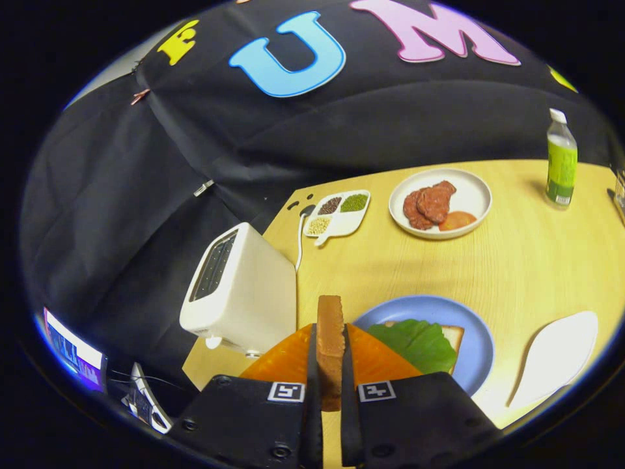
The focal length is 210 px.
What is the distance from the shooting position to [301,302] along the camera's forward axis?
14.31 inches

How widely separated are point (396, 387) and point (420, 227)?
0.332m

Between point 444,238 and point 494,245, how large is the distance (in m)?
0.088

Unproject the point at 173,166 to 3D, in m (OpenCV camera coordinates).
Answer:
(-0.614, -0.343, 0.744)

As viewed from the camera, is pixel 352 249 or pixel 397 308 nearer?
pixel 397 308

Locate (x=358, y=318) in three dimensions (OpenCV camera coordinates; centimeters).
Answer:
(5.8, 12.6, 25.4)

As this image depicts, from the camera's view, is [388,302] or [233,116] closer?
[388,302]

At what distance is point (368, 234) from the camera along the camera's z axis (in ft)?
1.360

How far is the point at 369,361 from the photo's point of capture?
8.5 cm

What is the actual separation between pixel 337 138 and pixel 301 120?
0.423 ft

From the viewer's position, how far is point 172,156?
733 millimetres

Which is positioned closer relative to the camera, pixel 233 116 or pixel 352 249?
pixel 352 249

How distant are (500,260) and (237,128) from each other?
862 millimetres

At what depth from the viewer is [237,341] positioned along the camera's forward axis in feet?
0.781

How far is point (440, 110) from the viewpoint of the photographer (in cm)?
37.1

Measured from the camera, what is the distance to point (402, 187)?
1.422 ft

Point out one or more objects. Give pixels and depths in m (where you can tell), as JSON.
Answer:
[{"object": "small white divided dish", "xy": [349, 223], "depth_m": 0.450}, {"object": "white cord", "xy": [299, 244]}, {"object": "orange slice", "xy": [458, 219], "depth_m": 0.306}, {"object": "white leaf-shaped tray", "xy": [557, 354]}, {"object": "blue plate", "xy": [476, 339], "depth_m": 0.159}, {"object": "light wooden desk", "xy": [523, 260]}]

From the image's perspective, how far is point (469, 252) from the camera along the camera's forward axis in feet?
0.858
